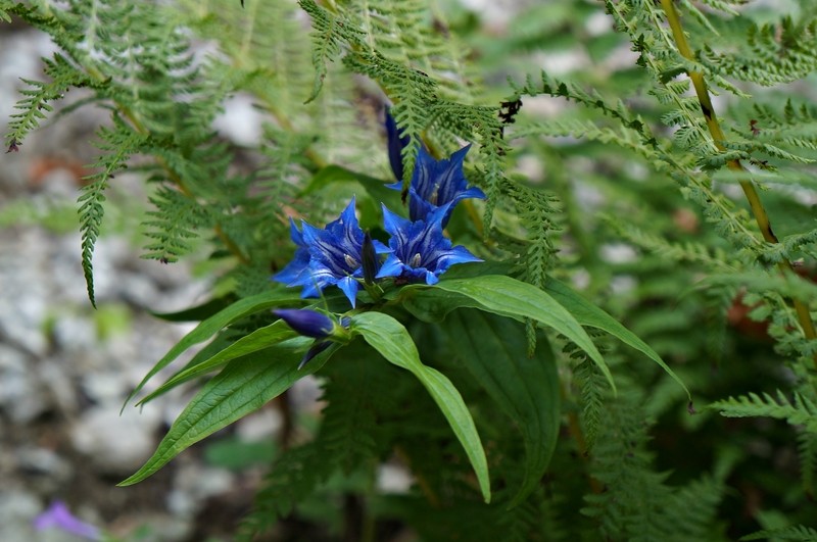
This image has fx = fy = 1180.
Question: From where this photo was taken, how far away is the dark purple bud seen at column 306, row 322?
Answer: 387 mm

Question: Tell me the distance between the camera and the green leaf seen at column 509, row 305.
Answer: 389 mm

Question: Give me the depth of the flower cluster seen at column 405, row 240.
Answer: 426 mm

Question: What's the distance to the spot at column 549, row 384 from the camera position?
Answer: 437 mm

